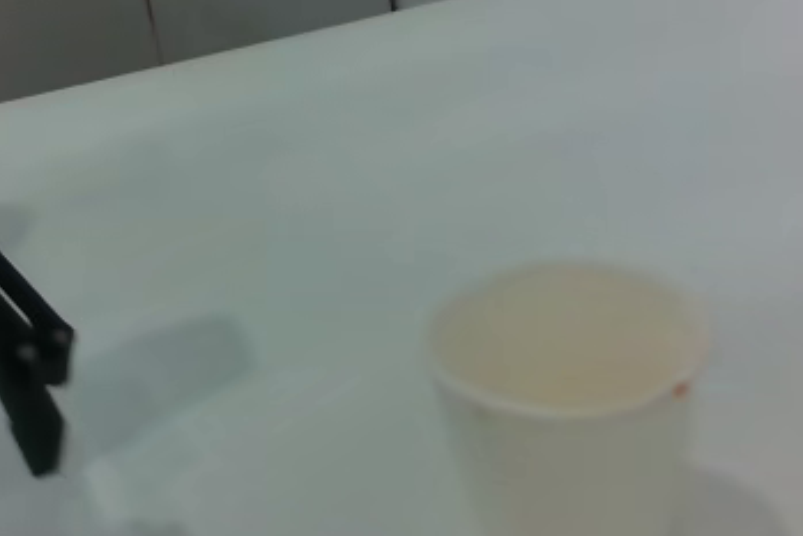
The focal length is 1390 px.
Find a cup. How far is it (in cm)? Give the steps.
Position in the image: (567, 433)
Edge pixels: (445, 423), (687, 456)
Span in the image = sqrt((687 - 445)**2 + (456 - 423)**2) = 244 px
Real span ~ 6.5 cm
Depth = focal length * real span / span in the image = 1390 * 6.5 / 244 = 37.0 cm
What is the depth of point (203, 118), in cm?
70.9
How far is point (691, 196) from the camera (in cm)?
58.8
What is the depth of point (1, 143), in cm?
71.5
